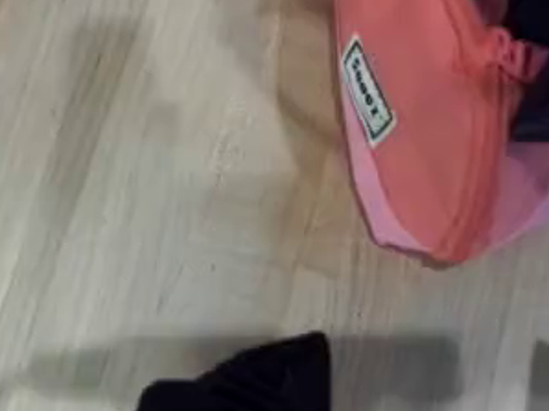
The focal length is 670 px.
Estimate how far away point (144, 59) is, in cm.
28.5
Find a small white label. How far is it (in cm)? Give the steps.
Pixel: (376, 113)
Endpoints: (347, 47), (385, 136)
Apparent span = sqrt((385 - 347)**2 + (136 - 47)**2) = 97 px
Actual span ~ 3.8 cm
Depth = focal length * actual span / apparent span = 670 * 3.8 / 97 = 26.2 cm
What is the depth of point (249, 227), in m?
0.277
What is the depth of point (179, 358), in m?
0.267
